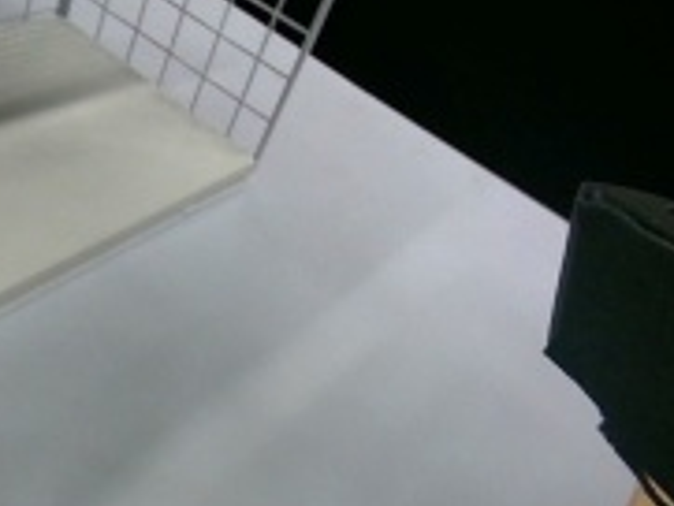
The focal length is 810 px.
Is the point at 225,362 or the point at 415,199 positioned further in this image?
the point at 415,199

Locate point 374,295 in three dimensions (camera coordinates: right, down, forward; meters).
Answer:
(0.016, 0.020, 0.408)

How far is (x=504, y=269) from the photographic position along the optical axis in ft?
1.56

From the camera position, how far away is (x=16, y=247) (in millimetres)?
305

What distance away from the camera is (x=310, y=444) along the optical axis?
32.0 cm

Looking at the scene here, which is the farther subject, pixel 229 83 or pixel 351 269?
pixel 229 83

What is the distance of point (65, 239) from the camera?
32.1 centimetres

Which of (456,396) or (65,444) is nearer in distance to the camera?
(65,444)

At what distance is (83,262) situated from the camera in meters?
0.33

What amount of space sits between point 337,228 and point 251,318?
0.10 meters

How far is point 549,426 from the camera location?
1.293 ft

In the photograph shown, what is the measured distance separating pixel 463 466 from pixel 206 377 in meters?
0.11

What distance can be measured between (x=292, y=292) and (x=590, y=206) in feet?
0.95

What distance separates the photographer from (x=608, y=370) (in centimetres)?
9.7

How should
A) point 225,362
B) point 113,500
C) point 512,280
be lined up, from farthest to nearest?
point 512,280
point 225,362
point 113,500

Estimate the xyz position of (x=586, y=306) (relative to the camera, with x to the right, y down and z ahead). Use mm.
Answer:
(27, 6, 100)

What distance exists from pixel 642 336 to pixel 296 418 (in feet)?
0.81

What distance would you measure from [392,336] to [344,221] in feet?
0.26

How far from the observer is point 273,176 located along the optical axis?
1.467ft

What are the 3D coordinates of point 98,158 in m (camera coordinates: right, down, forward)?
(-0.112, -0.045, 0.369)

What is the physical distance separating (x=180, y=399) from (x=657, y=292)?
24.0 cm

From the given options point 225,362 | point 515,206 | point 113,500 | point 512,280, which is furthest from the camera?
point 515,206

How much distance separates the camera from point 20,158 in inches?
13.55
